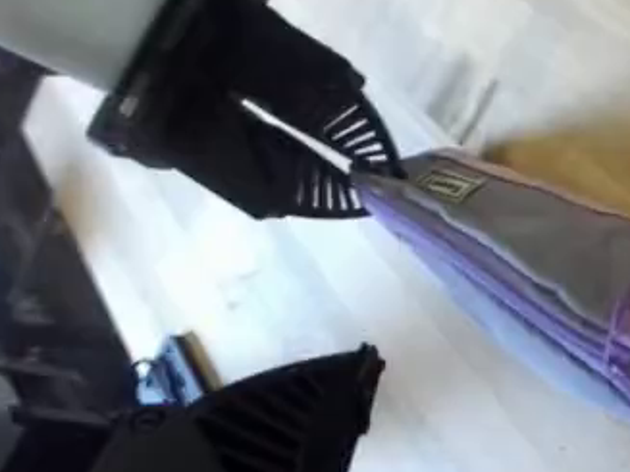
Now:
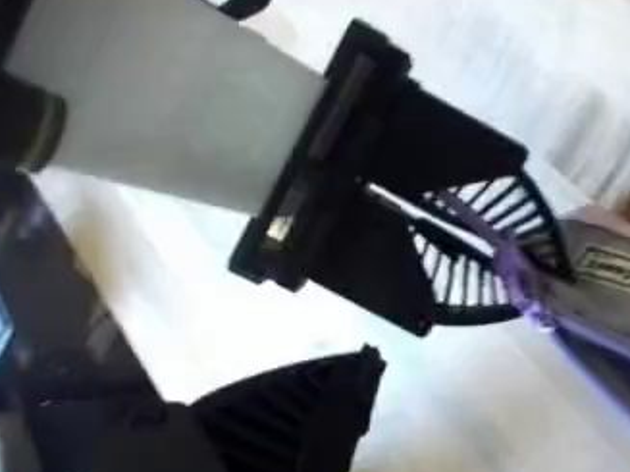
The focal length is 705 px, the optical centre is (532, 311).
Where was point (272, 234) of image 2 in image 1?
[123, 110]
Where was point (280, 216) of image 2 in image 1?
[129, 97]
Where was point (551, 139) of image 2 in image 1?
[429, 93]
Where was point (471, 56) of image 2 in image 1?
[376, 26]
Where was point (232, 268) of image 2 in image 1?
[90, 145]
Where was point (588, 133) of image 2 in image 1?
[457, 89]
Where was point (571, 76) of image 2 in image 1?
[449, 40]
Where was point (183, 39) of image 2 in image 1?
out of view
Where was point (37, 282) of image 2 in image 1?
[23, 230]
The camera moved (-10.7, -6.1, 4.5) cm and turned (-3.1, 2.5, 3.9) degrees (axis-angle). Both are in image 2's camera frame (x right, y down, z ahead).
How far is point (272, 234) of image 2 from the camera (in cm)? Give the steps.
Match in image 1: (123, 110)
Lens distortion: small
Without the rotation = (123, 110) rotated by (3.1, -2.5, -3.9) degrees = (59, 93)
Parallax in x = 59 - 272 = -213 px
Pixels from centre = 59 - 532 = -473 px
Depth = (focal length · move right - pixels from centre · move ahead) / parallax = (705 · (-10.7) - (-473) · 4.5) / (-213) = (-7543.5 - (-2128.5)) / (-213) = -5415 / (-213) = 25.4 cm
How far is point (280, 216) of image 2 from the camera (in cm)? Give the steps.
Match in image 1: (129, 97)
Lens distortion: small
Without the rotation = (129, 97) rotated by (3.1, -2.5, -3.9) degrees = (64, 79)
Parallax in x = 64 - 280 = -216 px
Pixels from centre = 64 - 532 = -468 px
Depth = (focal length · move right - pixels from centre · move ahead) / parallax = (705 · (-10.7) - (-468) · 4.5) / (-216) = (-7543.5 - (-2106)) / (-216) = -5437.5 / (-216) = 25.2 cm
